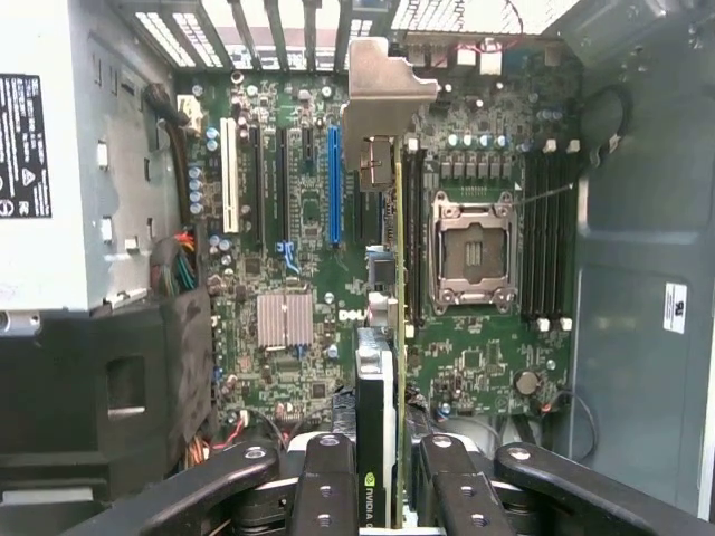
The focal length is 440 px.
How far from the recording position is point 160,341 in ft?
0.792

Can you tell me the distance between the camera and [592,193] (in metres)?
0.360

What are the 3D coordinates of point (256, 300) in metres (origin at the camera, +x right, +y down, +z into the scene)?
(-0.082, 0.023, 0.359)

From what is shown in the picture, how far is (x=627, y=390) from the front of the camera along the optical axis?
315 mm

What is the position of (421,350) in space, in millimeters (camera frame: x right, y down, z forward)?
(56, 66, 376)

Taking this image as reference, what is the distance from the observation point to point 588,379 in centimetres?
36.4

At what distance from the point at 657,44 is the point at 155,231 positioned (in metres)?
0.342

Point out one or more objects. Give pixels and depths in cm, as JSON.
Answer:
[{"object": "gpu", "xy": [377, 380], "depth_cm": 12.4}]

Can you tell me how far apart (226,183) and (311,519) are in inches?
11.62

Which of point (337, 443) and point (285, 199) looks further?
point (285, 199)

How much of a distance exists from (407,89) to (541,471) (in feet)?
0.326

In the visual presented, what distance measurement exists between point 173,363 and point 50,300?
7.5 cm

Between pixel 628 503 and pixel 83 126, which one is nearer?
pixel 628 503

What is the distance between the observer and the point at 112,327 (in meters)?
0.216

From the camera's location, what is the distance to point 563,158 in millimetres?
364

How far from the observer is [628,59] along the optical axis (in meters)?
0.292

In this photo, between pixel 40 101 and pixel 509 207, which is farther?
pixel 509 207

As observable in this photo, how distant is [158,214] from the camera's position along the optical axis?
302 millimetres
